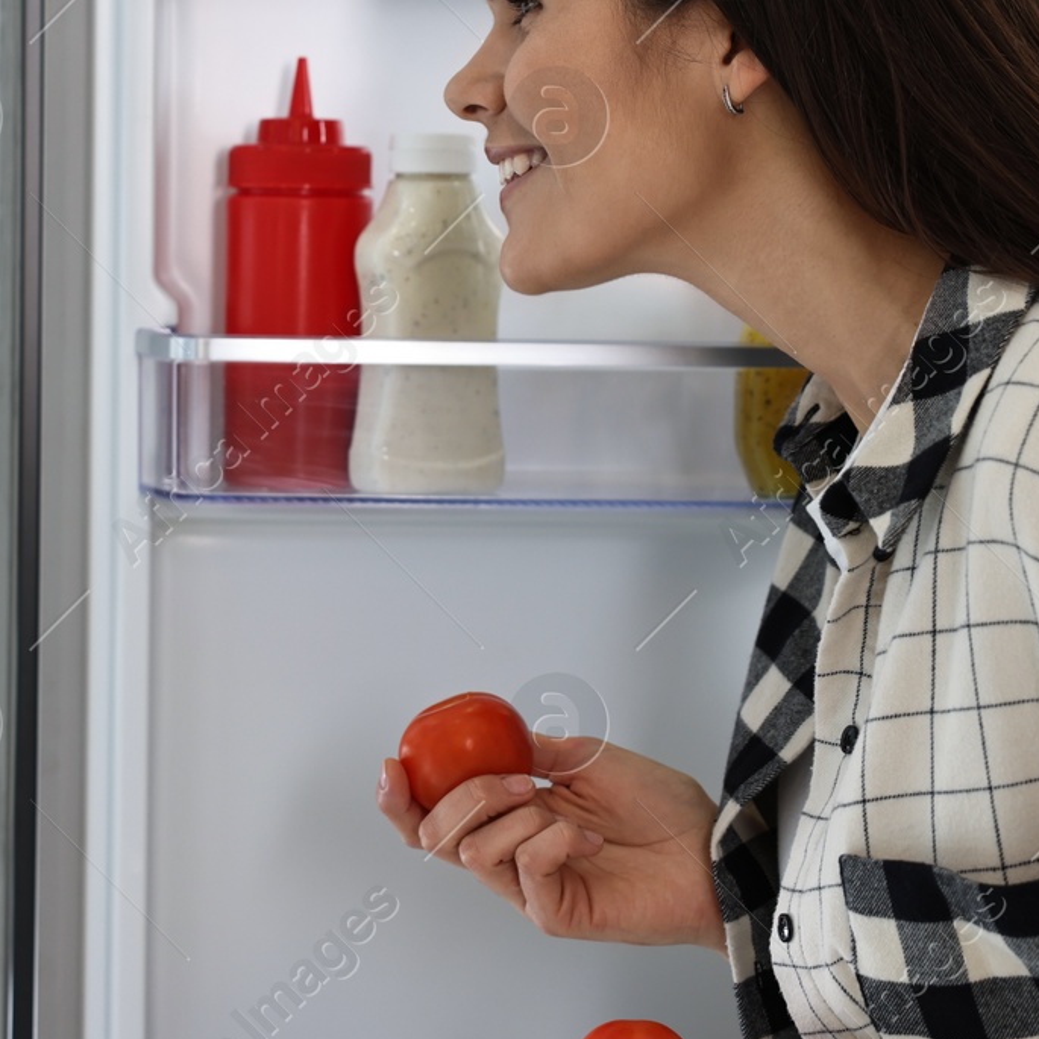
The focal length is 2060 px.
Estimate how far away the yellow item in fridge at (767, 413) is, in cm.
129.0
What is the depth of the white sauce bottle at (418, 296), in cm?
125.9
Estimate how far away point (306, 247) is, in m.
1.27
